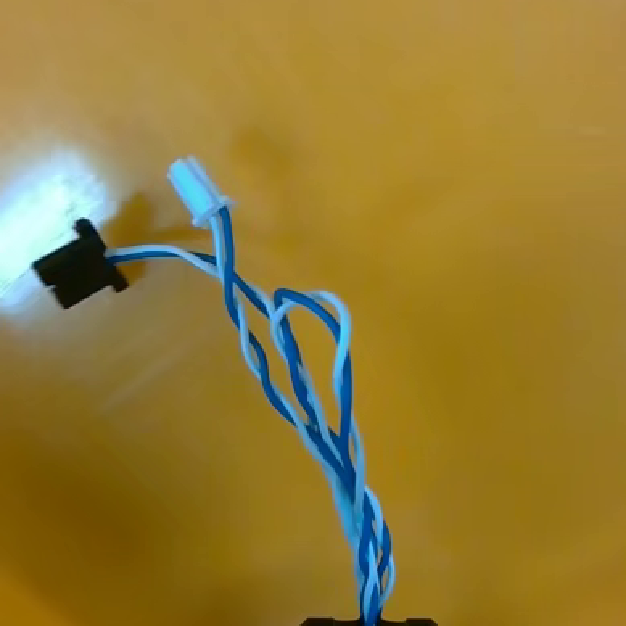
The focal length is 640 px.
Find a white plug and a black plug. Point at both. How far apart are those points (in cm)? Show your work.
White plug: pixel (197, 187), depth: about 9.3 cm
Black plug: pixel (76, 266), depth: about 9.8 cm
Offset across the image: about 2.3 cm
Depth offset = 9.8 - 9.3 = 0.5 cm
Straight-line distance = sqrt(offset across the image^2 + depth offset^2) = sqrt(2.3^2 + 0.5^2) = 2.4 cm
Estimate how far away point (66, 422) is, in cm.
11.6
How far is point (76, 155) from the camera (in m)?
0.097
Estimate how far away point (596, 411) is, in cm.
11.4
